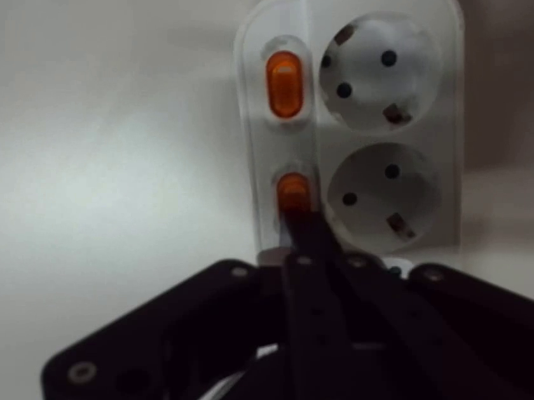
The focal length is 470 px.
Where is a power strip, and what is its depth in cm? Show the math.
Position in the image: (349, 46)
Edge pixels: (242, 119), (461, 119)
Size in the image = 461 - 242 = 219 px
True size ≈ 7.5 cm
Distance from the camera = focal length * true size / size in the image = 470 * 7.5 / 219 = 16.1 cm
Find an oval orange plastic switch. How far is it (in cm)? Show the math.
Position in the image: (285, 72)
Edge pixels: (282, 51), (286, 118)
Size in the image = sqrt((286 - 282)^2 + (118 - 51)^2) = 67 px
True size ≈ 2.2 cm
Distance from the camera = focal length * true size / size in the image = 470 * 2.2 / 67 = 15.4 cm
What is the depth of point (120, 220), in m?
0.222
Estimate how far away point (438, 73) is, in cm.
15.6
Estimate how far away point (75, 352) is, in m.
0.091
